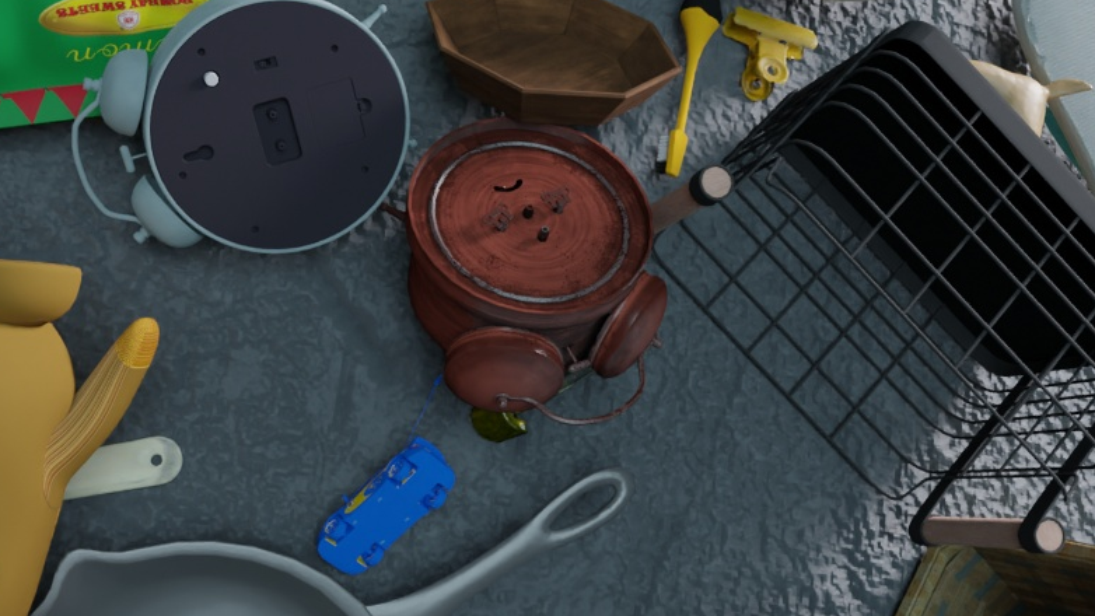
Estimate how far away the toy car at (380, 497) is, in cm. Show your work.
Endpoints: (328, 564), (442, 453)
Real span ≈ 7.9 cm
Apparent span = √((442 − 328)² + (564 − 453)²) = 159 px
Focal length ≈ 1280 px
Distance from the camera = focal length × real span / apparent span = 1280 × 7.9 / 159 = 63.6 cm
